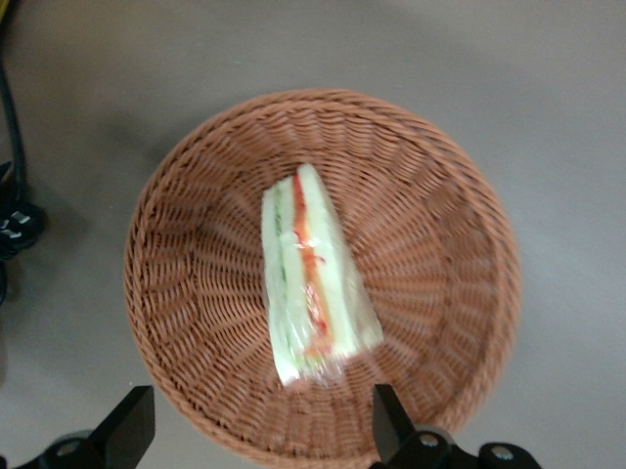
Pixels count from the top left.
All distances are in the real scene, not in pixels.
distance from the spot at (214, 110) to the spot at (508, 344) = 0.288 metres
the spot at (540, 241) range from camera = 0.301 metres
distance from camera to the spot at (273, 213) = 0.271 metres
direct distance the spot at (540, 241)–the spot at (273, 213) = 0.212 metres
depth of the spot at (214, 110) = 0.318 metres
